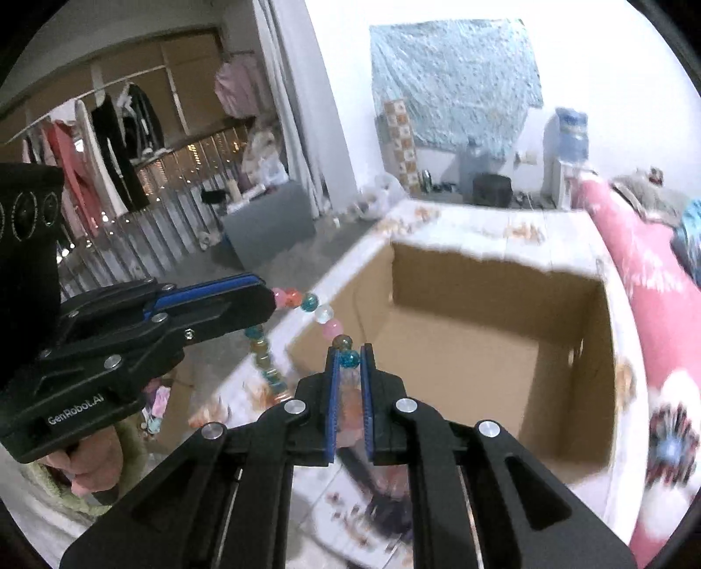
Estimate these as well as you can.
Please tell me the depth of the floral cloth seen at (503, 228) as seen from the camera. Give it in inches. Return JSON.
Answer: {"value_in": 21.7}
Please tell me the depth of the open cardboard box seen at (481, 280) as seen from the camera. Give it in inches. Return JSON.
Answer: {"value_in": 12.5}
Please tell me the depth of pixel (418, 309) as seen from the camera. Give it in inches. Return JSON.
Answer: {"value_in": 16.2}
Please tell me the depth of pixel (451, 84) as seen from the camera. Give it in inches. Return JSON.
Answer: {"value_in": 57.1}
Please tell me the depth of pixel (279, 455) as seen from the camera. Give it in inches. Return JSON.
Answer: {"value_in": 2.4}
